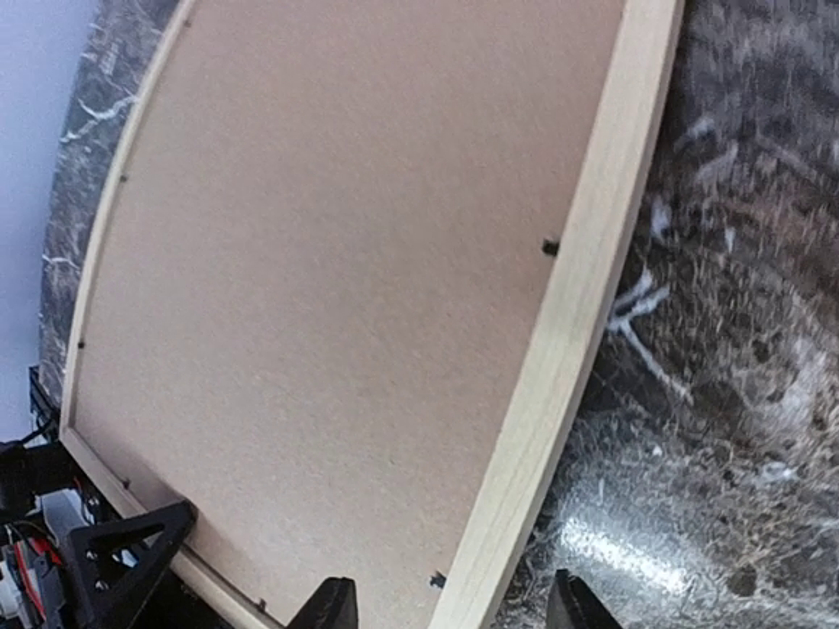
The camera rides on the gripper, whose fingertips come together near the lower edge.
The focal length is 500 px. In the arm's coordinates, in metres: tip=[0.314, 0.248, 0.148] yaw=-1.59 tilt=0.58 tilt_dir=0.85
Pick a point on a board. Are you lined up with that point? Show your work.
Board: at (334, 344)
Going straight down, the gripper lands at: (588, 439)
Error right in the picture ≈ -0.118 m
Error up in the picture ≈ 0.043 m
Picture right, in the arm's axes = (cos(yaw), sin(yaw)) = (cos(-1.59), sin(-1.59)) = (-0.019, -1.000)
Picture up, in the arm's axes = (-sin(yaw), cos(yaw)) = (1.000, -0.019)
Move = error right * picture right + error up * picture up = -0.118 * (-0.019, -1.000) + 0.043 * (1.000, -0.019) = (0.045, 0.117) m
New position = tip + move = (0.314, 0.248) + (0.045, 0.117) = (0.359, 0.365) m
Distance to move = sqrt(0.045^2 + 0.117^2) = 0.125 m
Lined up (within 0.02 m)? 0.125 >= 0.02, so no
